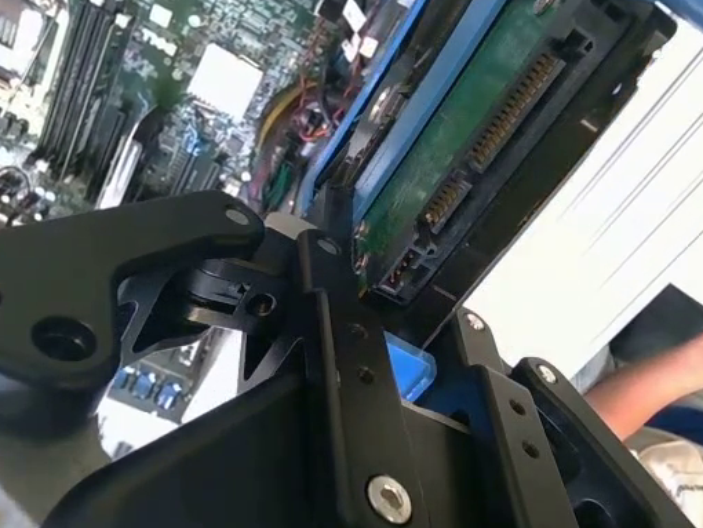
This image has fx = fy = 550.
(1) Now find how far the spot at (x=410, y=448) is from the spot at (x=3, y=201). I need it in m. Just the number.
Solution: 0.507
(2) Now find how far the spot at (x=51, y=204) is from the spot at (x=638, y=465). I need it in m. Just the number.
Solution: 0.500
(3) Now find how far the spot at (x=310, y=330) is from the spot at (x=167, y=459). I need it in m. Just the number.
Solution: 0.033
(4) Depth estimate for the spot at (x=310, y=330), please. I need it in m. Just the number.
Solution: 0.092
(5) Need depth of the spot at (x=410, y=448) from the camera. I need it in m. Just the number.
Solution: 0.075
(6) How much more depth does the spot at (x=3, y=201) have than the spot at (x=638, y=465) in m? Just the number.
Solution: 0.369
